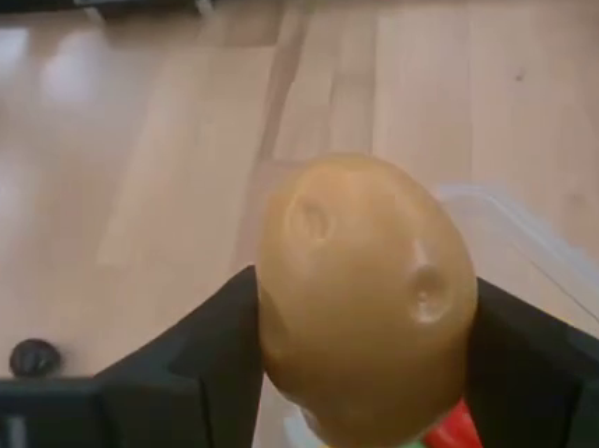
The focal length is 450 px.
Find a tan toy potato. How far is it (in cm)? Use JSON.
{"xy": [365, 299], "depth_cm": 7.9}
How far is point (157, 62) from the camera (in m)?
0.367
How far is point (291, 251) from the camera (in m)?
0.083
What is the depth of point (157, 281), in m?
0.283
